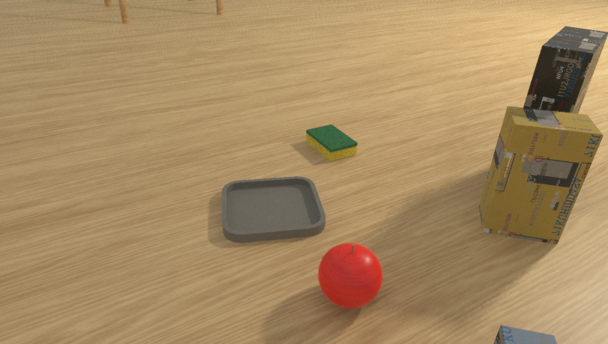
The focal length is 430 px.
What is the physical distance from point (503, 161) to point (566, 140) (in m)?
0.070

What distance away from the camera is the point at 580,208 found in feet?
2.104

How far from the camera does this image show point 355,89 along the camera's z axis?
1065mm

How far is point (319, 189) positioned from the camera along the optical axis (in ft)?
2.202

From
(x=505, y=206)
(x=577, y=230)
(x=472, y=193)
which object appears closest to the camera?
(x=505, y=206)

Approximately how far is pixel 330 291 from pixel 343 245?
5.1 centimetres

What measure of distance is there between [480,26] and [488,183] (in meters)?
1.352

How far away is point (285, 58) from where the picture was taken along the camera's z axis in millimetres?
1281

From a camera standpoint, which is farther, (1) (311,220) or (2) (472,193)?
(2) (472,193)

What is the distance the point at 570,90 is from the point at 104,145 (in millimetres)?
748

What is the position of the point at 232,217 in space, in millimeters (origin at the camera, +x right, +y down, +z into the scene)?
(-100, 64, 599)

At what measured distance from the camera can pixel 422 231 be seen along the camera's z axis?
58.7cm

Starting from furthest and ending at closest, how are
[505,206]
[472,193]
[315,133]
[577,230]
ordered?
[315,133] > [472,193] > [577,230] > [505,206]

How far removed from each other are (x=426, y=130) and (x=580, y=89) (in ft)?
1.095

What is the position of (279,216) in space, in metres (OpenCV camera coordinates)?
(-0.035, 0.063, 0.603)

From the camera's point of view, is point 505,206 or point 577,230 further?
point 577,230

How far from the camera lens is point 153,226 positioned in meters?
0.584

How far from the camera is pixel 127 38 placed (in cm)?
144.3

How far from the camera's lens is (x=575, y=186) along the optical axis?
20.61 inches

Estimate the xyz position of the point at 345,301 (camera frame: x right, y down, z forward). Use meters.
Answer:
(0.043, 0.133, 0.440)

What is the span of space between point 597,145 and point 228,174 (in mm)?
510

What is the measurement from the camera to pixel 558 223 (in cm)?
55.3
